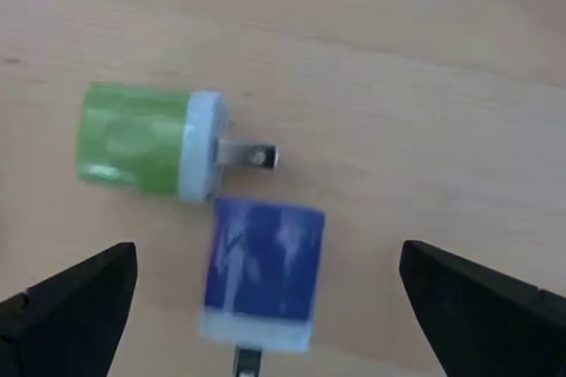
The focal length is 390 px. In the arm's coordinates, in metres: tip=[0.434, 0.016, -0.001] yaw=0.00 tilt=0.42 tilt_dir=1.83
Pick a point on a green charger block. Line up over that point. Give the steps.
Green charger block: pixel (155, 148)
Spot straight below the gripper: (277, 260)
Gap right in the picture ~ -0.029 m
Gap up in the picture ~ 0.029 m
Picture right, in the arm's axes = (cos(yaw), sin(yaw)) = (cos(0.00), sin(0.00)) = (1.000, 0.000)
Picture up, in the arm's axes = (-sin(yaw), cos(yaw)) = (0.000, 1.000)
Move = gap right * picture right + gap up * picture up = -0.029 * (1.000, 0.000) + 0.029 * (0.000, 1.000) = (-0.029, 0.029) m
New position = tip + move = (0.434, 0.016) + (-0.029, 0.029) = (0.405, 0.045) m
Distance to move = sqrt((-0.029)**2 + 0.029**2) = 0.041 m
Lined up already (within 0.02 m)? 0.041 >= 0.02, so no
